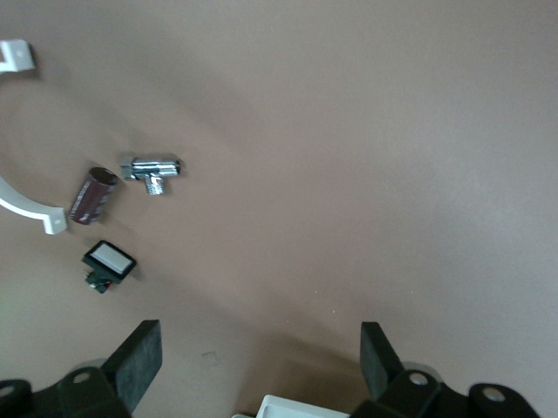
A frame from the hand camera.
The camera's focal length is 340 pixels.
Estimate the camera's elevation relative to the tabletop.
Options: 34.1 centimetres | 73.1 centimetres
34.1 centimetres
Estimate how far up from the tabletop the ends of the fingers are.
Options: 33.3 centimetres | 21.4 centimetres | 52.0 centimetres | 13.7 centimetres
21.4 centimetres
